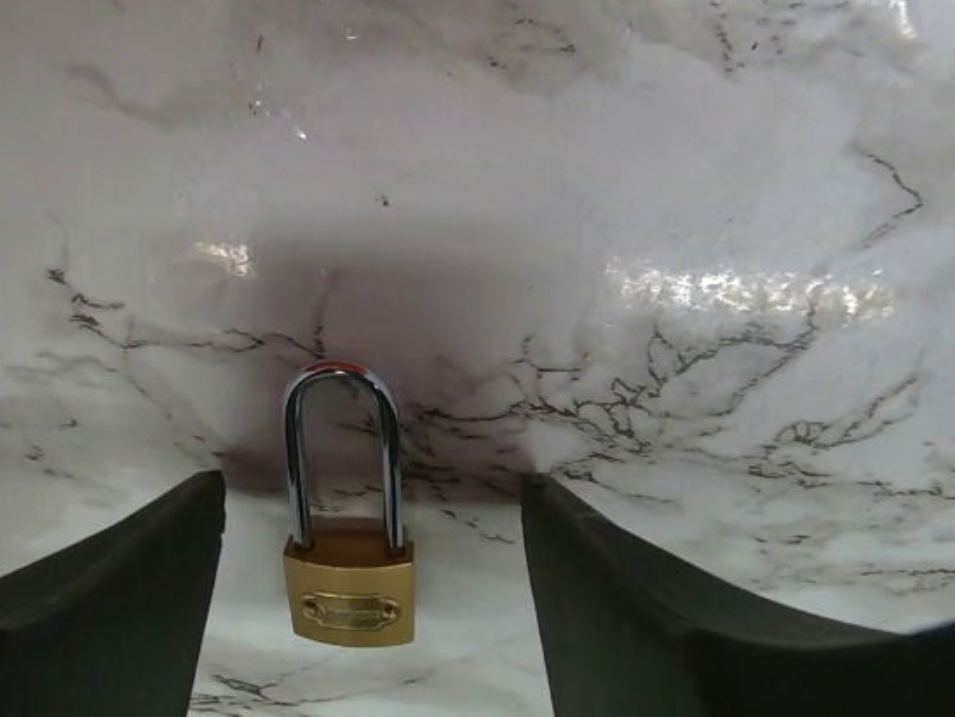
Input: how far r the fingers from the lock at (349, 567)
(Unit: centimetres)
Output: 2 centimeters
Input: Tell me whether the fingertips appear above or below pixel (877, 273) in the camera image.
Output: below
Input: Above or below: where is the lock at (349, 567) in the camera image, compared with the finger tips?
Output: below
